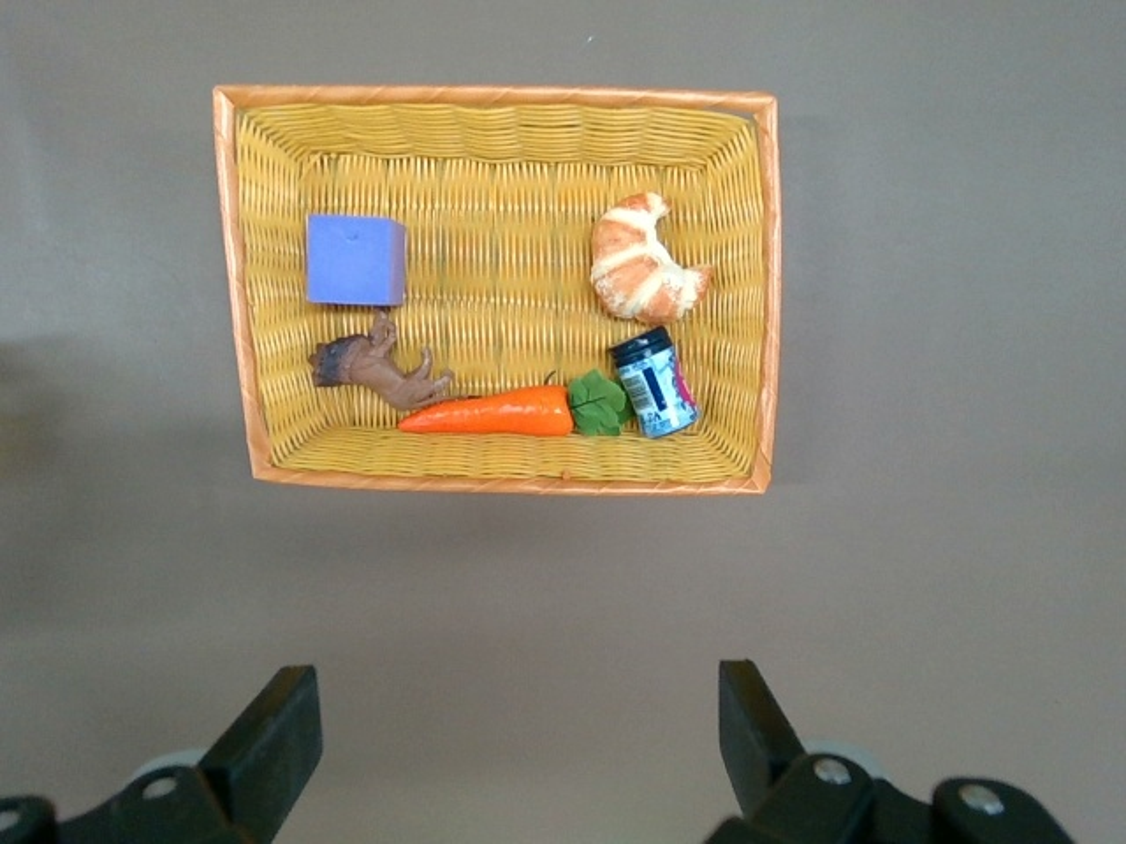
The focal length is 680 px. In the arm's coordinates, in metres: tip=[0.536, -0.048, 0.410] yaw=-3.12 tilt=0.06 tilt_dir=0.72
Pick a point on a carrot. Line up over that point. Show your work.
Carrot: at (537, 412)
Spot straight below the gripper: (568, 429)
Gap right in the image ≈ -0.025 m
Gap up in the image ≈ 0.014 m
Image right, in the arm's axes = (cos(yaw), sin(yaw)) = (cos(-3.12), sin(-3.12)) = (-1.000, -0.022)
Image up, in the arm's axes = (-sin(yaw), cos(yaw)) = (0.022, -1.000)
Move = gap right × image right + gap up × image up = -0.025 × (-1.000, -0.022) + 0.014 × (0.022, -1.000) = (0.025, -0.013) m
New position = tip + move = (0.536, -0.048) + (0.025, -0.013) = (0.561, -0.061) m
Distance to move = √(0.025² + (-0.013)²) = 0.028 m
Already lined up (within 0.02 m)? 0.028 ≥ 0.02, so no
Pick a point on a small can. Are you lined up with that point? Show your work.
Small can: at (646, 361)
Spot straight below the gripper: (568, 429)
Gap right in the image ≈ 0.058 m
Gap up in the image ≈ 0.053 m
Image right, in the arm's axes = (cos(yaw), sin(yaw)) = (cos(-3.12), sin(-3.12)) = (-1.000, -0.022)
Image up, in the arm's axes = (-sin(yaw), cos(yaw)) = (0.022, -1.000)
Move = gap right × image right + gap up × image up = 0.058 × (-1.000, -0.022) + 0.053 × (0.022, -1.000) = (-0.057, -0.054) m
New position = tip + move = (0.536, -0.048) + (-0.057, -0.054) = (0.479, -0.102) m
Distance to move = √((-0.057)² + (-0.054)²) = 0.079 m
Lined up (within 0.02 m)? 0.079 ≥ 0.02, so no
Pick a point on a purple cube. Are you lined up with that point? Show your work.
Purple cube: at (358, 254)
Spot straight below the gripper: (568, 429)
Gap right in the image ≈ -0.149 m
Gap up in the image ≈ 0.132 m
Image right, in the arm's axes = (cos(yaw), sin(yaw)) = (cos(-3.12), sin(-3.12)) = (-1.000, -0.022)
Image up, in the arm's axes = (-sin(yaw), cos(yaw)) = (0.022, -1.000)
Move = gap right × image right + gap up × image up = -0.149 × (-1.000, -0.022) + 0.132 × (0.022, -1.000) = (0.152, -0.129) m
New position = tip + move = (0.536, -0.048) + (0.152, -0.129) = (0.688, -0.177) m
Distance to move = √(0.152² + (-0.129)²) = 0.199 m
Lined up (within 0.02 m)? 0.199 ≥ 0.02, so no
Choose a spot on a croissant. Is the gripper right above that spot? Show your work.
Croissant: at (643, 285)
Spot straight below the gripper: (568, 429)
Gap right in the image ≈ 0.055 m
Gap up in the image ≈ 0.109 m
Image right, in the arm's axes = (cos(yaw), sin(yaw)) = (cos(-3.12), sin(-3.12)) = (-1.000, -0.022)
Image up, in the arm's axes = (-sin(yaw), cos(yaw)) = (0.022, -1.000)
Move = gap right × image right + gap up × image up = 0.055 × (-1.000, -0.022) + 0.109 × (0.022, -1.000) = (-0.053, -0.110) m
New position = tip + move = (0.536, -0.048) + (-0.053, -0.110) = (0.483, -0.158) m
Distance to move = √((-0.053)² + (-0.110)²) = 0.122 m
Lined up (within 0.02 m)? 0.122 ≥ 0.02, so no
